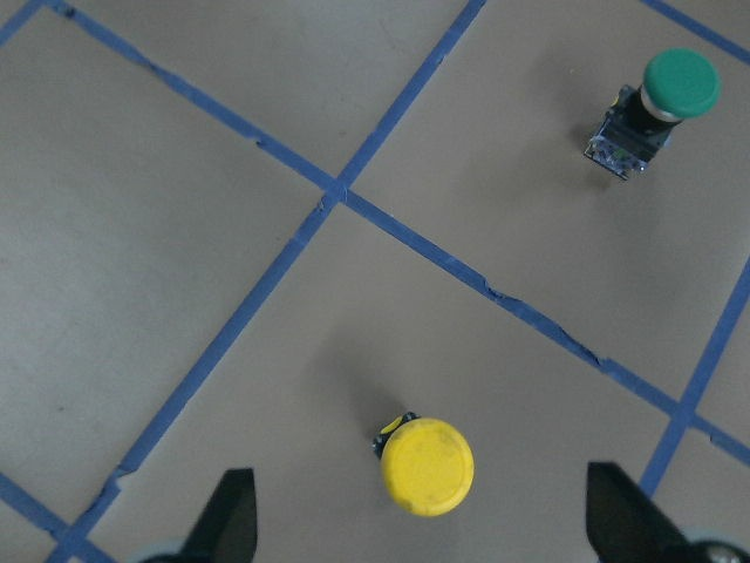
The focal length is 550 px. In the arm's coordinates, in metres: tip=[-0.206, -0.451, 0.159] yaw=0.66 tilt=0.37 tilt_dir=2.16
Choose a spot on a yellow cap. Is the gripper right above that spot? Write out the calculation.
Yellow cap: at (428, 460)
Where the gripper would land: (401, 461)
Error right in the image ≈ 0.011 m
Error up in the image ≈ 0.000 m
Image right, in the arm's axes = (cos(yaw), sin(yaw)) = (cos(0.66), sin(0.66)) = (0.790, 0.613)
Image up, in the arm's axes = (-sin(yaw), cos(yaw)) = (-0.613, 0.790)
Move = error right * image right + error up * image up = 0.011 * (0.790, 0.613) + 0.000 * (-0.613, 0.790) = (0.009, 0.007) m
Target = tip + move = (-0.206, -0.451) + (0.009, 0.007) = (-0.197, -0.444) m
Distance to move = sqrt(0.009^2 + 0.007^2) = 0.011 m
Lined up (within 0.02 m)? 0.011 < 0.02, so yes
